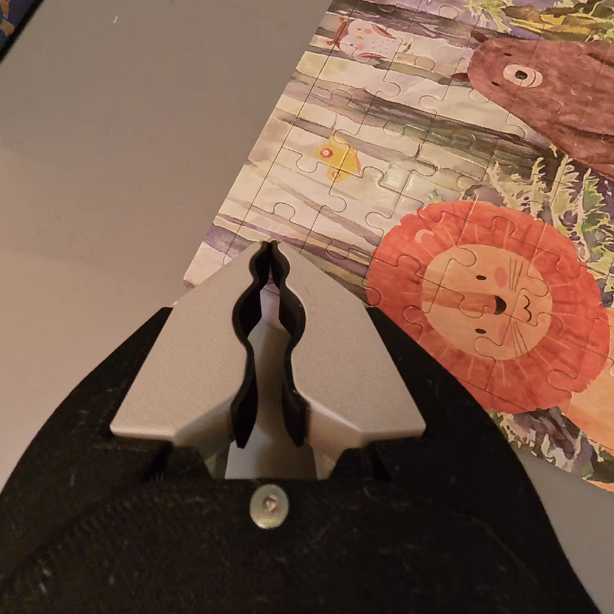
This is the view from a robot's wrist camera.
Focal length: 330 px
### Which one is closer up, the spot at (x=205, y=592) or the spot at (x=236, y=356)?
The spot at (x=205, y=592).

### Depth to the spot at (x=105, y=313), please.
5.8 inches.

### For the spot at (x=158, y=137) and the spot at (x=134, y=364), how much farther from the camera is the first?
3.2 inches.

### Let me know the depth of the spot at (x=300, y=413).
2.9 inches.

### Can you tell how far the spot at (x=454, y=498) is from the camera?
2.4 inches.

